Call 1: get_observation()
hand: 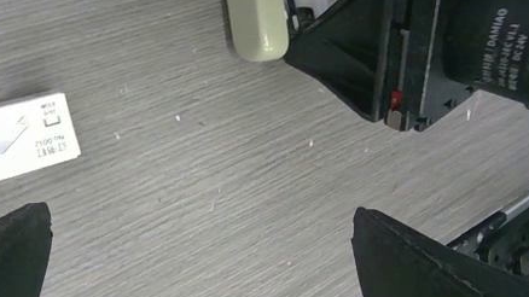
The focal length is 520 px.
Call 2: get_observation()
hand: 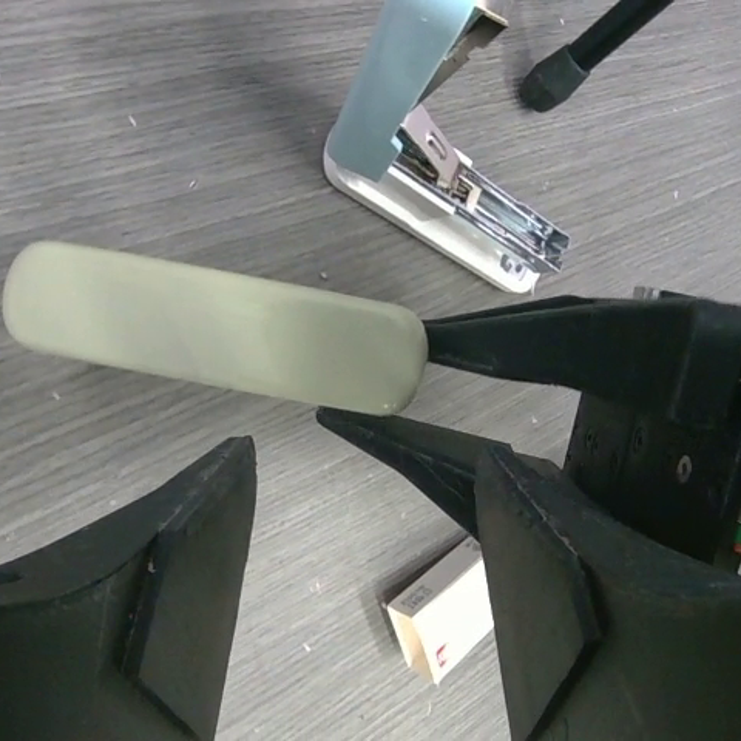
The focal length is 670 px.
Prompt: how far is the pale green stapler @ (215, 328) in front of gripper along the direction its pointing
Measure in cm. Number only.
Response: 2.8

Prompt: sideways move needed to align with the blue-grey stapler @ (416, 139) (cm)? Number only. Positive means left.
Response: -1.6

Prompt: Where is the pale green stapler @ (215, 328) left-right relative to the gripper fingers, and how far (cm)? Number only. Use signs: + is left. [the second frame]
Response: 3.5

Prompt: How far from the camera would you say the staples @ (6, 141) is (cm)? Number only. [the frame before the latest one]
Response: 22.1

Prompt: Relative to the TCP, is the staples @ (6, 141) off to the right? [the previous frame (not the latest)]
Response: No

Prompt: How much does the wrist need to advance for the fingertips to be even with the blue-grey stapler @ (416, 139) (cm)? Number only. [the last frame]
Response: 10.2

